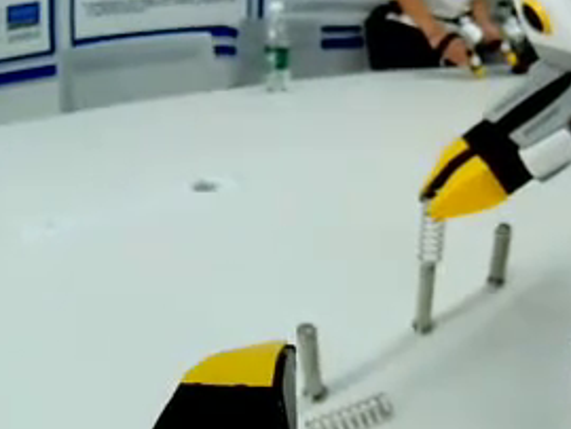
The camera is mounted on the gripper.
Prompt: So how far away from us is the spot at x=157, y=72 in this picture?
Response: 1.103 m

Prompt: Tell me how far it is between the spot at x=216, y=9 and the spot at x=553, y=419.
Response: 2.373 m

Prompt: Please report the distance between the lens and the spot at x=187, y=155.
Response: 0.699 m

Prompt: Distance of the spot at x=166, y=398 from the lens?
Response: 0.277 m

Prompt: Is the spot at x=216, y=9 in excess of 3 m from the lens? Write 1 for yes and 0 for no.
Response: 0

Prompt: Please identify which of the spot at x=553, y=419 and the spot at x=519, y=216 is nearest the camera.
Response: the spot at x=553, y=419

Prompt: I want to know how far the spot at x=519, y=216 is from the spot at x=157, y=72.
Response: 0.954 m

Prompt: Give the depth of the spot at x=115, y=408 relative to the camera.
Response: 0.266 m

